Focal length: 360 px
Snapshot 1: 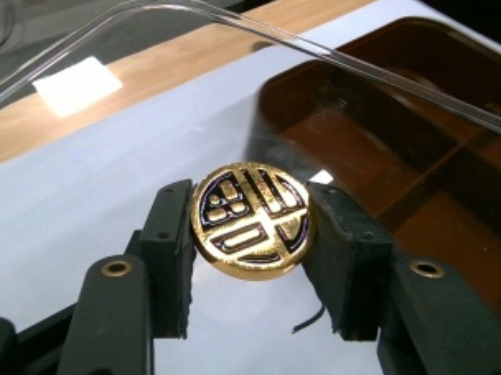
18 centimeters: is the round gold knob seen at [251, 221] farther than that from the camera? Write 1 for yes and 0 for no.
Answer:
0
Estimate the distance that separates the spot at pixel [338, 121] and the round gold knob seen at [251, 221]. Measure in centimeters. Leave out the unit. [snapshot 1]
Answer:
28.7
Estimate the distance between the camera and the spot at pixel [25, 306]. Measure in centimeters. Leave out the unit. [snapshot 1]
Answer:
21.5
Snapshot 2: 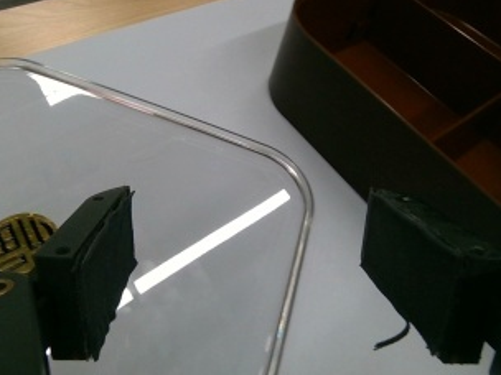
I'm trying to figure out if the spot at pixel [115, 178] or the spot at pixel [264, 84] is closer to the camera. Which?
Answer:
spot at pixel [115, 178]
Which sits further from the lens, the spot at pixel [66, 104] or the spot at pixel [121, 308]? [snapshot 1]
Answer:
spot at pixel [66, 104]
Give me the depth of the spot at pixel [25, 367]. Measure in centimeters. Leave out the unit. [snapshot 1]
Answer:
5.6
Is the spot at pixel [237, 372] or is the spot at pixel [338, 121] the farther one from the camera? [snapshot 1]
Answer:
spot at pixel [338, 121]
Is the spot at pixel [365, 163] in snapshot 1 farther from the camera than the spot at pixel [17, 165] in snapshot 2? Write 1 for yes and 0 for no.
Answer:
1
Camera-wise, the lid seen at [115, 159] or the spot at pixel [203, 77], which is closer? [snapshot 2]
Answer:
lid seen at [115, 159]
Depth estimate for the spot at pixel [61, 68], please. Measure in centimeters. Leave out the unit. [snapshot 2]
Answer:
24.1
